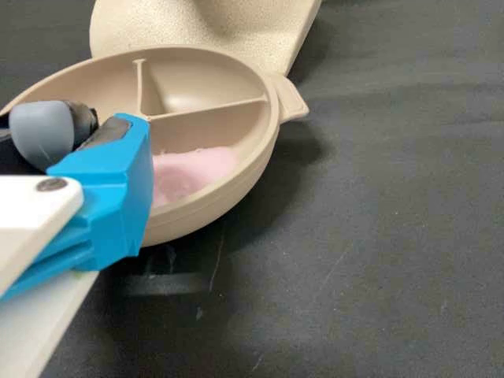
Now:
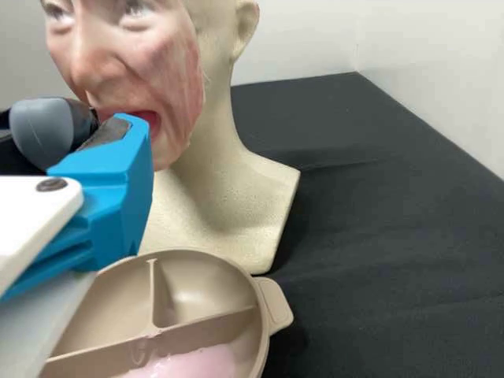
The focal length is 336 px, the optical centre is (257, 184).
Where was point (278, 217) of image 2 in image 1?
[296, 22]
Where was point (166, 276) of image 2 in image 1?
[157, 81]
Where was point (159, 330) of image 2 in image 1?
[148, 116]
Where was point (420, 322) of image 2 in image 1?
[457, 137]
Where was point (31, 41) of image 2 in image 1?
out of view
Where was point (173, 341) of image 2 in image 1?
[165, 134]
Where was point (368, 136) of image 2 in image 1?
out of view
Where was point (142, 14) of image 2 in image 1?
out of view
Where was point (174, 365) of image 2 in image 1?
[169, 164]
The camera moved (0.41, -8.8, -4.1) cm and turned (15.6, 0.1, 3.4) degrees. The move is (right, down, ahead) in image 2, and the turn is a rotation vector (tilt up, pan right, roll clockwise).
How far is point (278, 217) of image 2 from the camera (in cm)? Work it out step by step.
Same point in image 1: (296, 22)
Lens distortion: small
Without the rotation = (296, 22) rotated by (-15.6, -0.1, -3.4) degrees = (286, 122)
Parallax in y = 122 - 217 = -95 px
Pixels from centre = 122 - 184 = -62 px
Depth = (focal length × move down - pixels from centre × move ahead) / parallax = (336 × (-8.8) - (-62) × (-4.1)) / (-95) = (-2956.8 - 254.2) / (-95) = -3211 / (-95) = 33.8 cm
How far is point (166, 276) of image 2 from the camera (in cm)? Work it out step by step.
Same point in image 1: (157, 81)
Lens distortion: small
Without the rotation = (157, 81) rotated by (-15.6, -0.1, -3.4) degrees = (157, 181)
Parallax in y = 181 - 276 = -95 px
Pixels from centre = 181 - 184 = -3 px
Depth = (focal length × move down - pixels from centre × move ahead) / parallax = (336 × (-8.8) - (-3) × (-4.1)) / (-95) = (-2956.8 - 12.3) / (-95) = -2969.1 / (-95) = 31.3 cm
